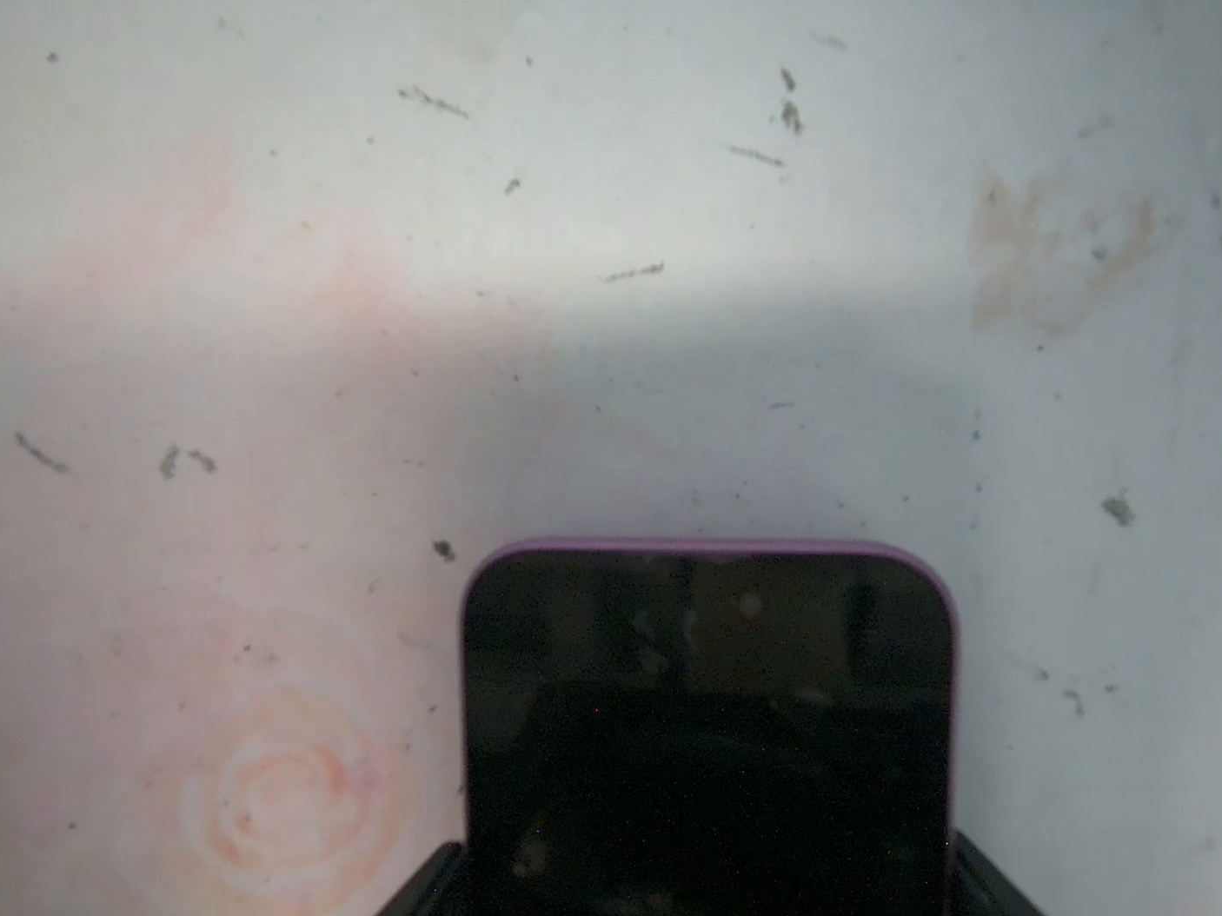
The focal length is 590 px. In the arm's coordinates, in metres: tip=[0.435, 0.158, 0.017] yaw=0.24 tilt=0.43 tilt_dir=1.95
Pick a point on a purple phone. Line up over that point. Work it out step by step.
Purple phone: pixel (708, 696)
Spot straight below the gripper: (685, 868)
Error right in the image ≈ 0.004 m
Error up in the image ≈ 0.029 m
Image right, in the arm's axes = (cos(yaw), sin(yaw)) = (cos(0.24), sin(0.24)) = (0.971, 0.238)
Image up, in the arm's axes = (-sin(yaw), cos(yaw)) = (-0.238, 0.971)
Move = error right * image right + error up * image up = 0.004 * (0.971, 0.238) + 0.029 * (-0.238, 0.971) = (-0.003, 0.029) m
Target = tip + move = (0.435, 0.158) + (-0.003, 0.029) = (0.432, 0.187) m
Distance to move = sqrt((-0.003)^2 + 0.029^2) = 0.029 m
Lined up before moving (within 0.02 m)? 0.029 >= 0.02, so no
